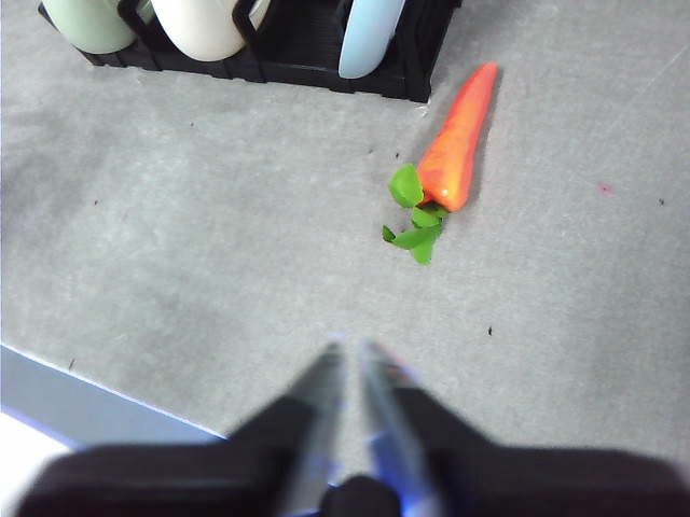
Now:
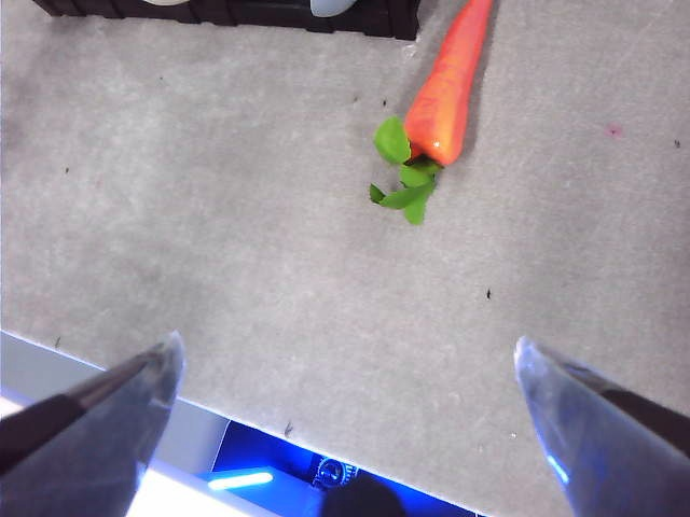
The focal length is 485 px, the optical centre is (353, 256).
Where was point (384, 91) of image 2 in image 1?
[397, 144]
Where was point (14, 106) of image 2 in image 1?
[50, 142]
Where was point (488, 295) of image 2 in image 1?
[490, 332]
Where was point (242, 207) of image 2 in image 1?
[260, 242]
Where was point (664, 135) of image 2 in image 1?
[650, 193]
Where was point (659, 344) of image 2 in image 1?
[649, 382]
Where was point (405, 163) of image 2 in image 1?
[417, 205]
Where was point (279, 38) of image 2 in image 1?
[304, 95]
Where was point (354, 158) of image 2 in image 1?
[367, 203]
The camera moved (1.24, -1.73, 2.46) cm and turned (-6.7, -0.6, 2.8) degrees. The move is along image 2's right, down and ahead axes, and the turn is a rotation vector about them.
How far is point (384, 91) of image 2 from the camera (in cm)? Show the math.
Same point in image 1: (397, 144)
Lens distortion: small
With the camera's turn undone = (397, 144) rotated by (6.7, 0.6, -2.8) degrees = (397, 80)
Shift in x = 397 - 384 = 13 px
Pixels from centre = 397 - 353 = 44 px
Depth = (focal length · move right - pixels from centre · move ahead) / shift = (485 · 1.24 - 44 · 2.46) / 13 = (601.4 - 108.24) / 13 = 493.16 / 13 = 37.9 cm
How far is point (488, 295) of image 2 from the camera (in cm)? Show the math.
Same point in image 1: (490, 332)
Lens distortion: small
With the camera's turn undone = (490, 332) rotated by (6.7, 0.6, -2.8) degrees = (496, 268)
Shift in y = 268 - 295 = -27 px
Pixels from centre = 268 - 256 = 12 px
Depth = (focal length · move down - pixels from centre · move ahead) / shift = (485 · (-1.73) - 12 · 2.46) / (-27) = (-839.05 - 29.52) / (-27) = -868.57 / (-27) = 32.2 cm
